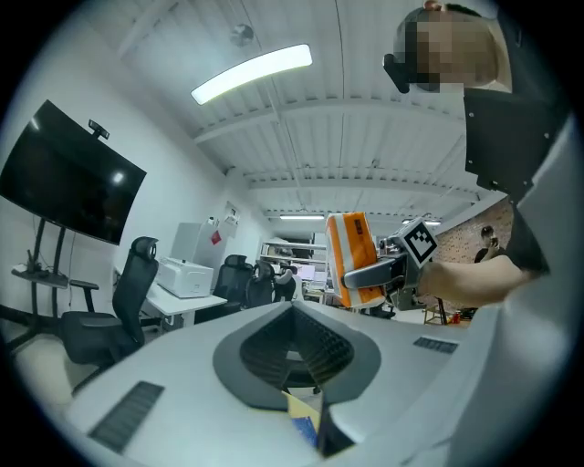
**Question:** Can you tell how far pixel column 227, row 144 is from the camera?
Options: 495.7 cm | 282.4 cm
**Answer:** 282.4 cm

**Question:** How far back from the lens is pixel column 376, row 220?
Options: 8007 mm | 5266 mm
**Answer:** 5266 mm

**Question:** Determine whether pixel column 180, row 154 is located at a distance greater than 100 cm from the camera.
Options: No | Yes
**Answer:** Yes

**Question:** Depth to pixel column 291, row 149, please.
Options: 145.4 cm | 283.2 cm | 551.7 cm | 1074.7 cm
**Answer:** 283.2 cm

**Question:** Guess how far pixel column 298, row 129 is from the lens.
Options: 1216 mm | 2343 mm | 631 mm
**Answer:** 2343 mm

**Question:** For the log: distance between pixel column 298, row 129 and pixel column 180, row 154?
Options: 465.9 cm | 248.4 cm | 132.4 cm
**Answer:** 248.4 cm

